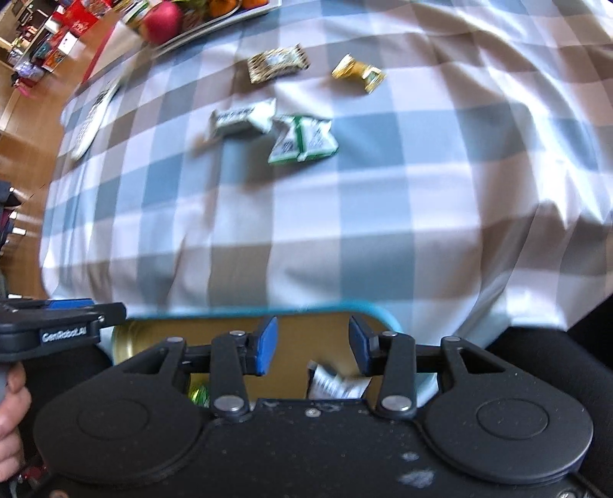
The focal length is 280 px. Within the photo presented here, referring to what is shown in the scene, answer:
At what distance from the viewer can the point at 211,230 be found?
27.6cm

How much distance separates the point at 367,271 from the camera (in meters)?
0.242

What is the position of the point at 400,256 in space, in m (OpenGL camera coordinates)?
(0.074, -0.005, -0.239)

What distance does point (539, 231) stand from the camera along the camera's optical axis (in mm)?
204

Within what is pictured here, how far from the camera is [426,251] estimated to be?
0.234 meters

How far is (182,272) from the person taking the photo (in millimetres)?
277

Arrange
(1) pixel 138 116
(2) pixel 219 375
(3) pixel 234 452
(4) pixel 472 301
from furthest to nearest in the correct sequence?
(1) pixel 138 116, (4) pixel 472 301, (2) pixel 219 375, (3) pixel 234 452

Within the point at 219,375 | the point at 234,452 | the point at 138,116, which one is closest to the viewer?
the point at 234,452

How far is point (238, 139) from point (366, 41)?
0.203m

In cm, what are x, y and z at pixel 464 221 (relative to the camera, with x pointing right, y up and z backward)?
(13.4, 2.7, -22.9)

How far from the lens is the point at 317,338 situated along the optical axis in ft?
0.780

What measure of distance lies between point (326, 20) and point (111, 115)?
0.408 meters

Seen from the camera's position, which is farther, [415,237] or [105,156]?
[105,156]

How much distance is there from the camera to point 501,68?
9.17 inches

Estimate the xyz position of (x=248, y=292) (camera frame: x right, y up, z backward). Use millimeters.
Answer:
(-59, -37, -253)

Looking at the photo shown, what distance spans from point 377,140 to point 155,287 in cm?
29.4

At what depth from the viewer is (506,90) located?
223 mm

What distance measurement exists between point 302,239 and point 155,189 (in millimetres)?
213

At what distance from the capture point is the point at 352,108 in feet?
0.891

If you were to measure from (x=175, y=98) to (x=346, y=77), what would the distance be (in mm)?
251

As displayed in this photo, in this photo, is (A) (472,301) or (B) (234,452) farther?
(A) (472,301)

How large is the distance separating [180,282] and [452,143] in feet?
1.011

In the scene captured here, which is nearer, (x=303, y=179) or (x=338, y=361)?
(x=338, y=361)
